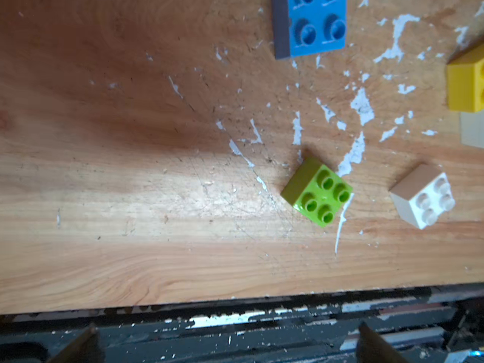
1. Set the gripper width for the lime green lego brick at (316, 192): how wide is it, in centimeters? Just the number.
3.7
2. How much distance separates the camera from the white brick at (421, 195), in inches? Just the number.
7.3
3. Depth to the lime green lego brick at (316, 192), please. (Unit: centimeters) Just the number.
16.2
